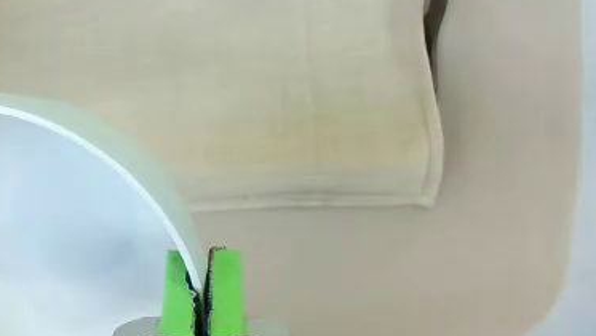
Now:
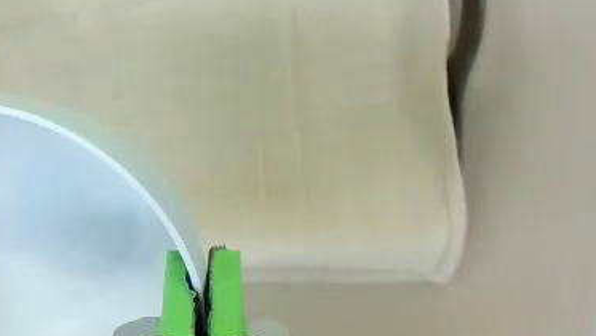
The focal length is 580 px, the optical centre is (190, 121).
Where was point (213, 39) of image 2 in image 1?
[241, 4]
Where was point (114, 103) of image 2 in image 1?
[160, 55]
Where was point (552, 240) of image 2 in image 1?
[517, 175]
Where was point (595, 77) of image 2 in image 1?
[544, 37]
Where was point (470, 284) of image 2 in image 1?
[450, 212]
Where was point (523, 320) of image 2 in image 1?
[498, 248]
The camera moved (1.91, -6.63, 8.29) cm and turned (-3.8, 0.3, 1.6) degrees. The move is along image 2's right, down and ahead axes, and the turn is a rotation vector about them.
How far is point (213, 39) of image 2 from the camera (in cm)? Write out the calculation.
Same point in image 1: (241, 4)
Lens distortion: small
With the camera's turn undone = (241, 4) rotated by (3.8, -0.3, -1.6) degrees = (235, -38)
Shift in y = -38 − 39 = -77 px
Pixels from centre = -38 − 121 = -159 px
Depth = (focal length × move down − pixels from centre × move ahead) ÷ shift = (580 × (-6.63) − (-159) × 8.29) ÷ (-77) = (-3845.4 − (-1318.11)) ÷ (-77) = -2527.29 ÷ (-77) = 32.8 cm
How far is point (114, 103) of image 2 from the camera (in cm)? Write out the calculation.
Same point in image 1: (160, 55)
Lens distortion: small
With the camera's turn undone = (160, 55) rotated by (3.8, -0.3, -1.6) degrees = (154, 17)
Shift in y = 17 − 103 = -86 px
Pixels from centre = 17 − 121 = -104 px
Depth = (focal length × move down − pixels from centre × move ahead) ÷ shift = (580 × (-6.63) − (-104) × 8.29) ÷ (-86) = (-3845.4 − (-862.16)) ÷ (-86) = -2983.24 ÷ (-86) = 34.7 cm
